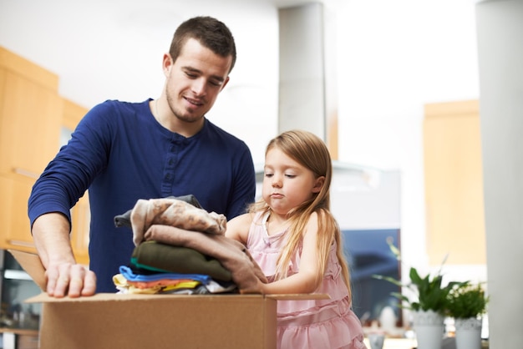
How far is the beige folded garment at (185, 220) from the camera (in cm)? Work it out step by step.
Edge pixels: (132, 229), (225, 217)
Actual size: about 13.6 cm
Size in pixels = sqrt((225 - 132)^2 + (229 - 217)^2) = 94 px
Focal length: about 650 px
Depth = focal length * actual size / size in pixels = 650 * 13.6 / 94 = 94.0 cm
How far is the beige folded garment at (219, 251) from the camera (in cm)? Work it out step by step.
Edge pixels: (158, 225), (265, 282)
Actual size: about 17.2 cm
Size in pixels = sqrt((265 - 158)^2 + (282 - 225)^2) = 121 px
Depth = focal length * actual size / size in pixels = 650 * 17.2 / 121 = 92.4 cm
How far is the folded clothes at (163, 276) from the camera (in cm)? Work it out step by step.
Edge pixels: (119, 272), (208, 281)
Actual size: about 12.7 cm
Size in pixels = sqrt((208 - 119)^2 + (281 - 272)^2) = 89 px
Depth = focal length * actual size / size in pixels = 650 * 12.7 / 89 = 92.8 cm
